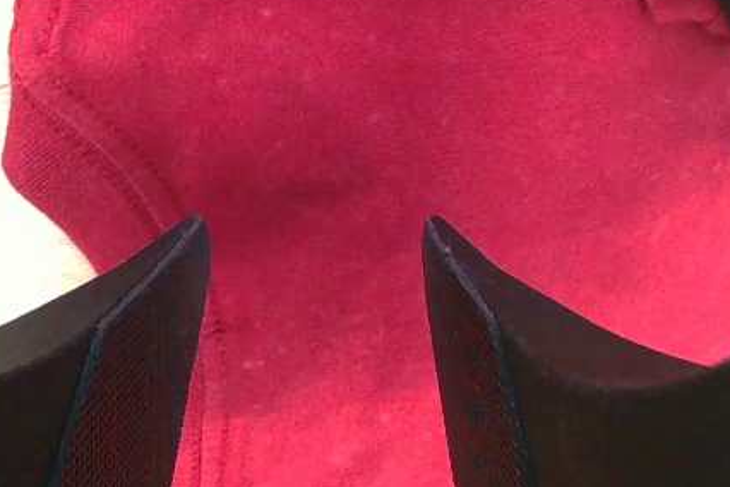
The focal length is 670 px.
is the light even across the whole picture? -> no, some areas are brightly lit while others are in soft shadow.
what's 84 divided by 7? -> it's 12
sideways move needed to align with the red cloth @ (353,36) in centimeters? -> Right: 1.0 cm.
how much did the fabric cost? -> can't tell from a photo
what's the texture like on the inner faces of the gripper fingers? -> they have a fine, mesh-like textured surface.
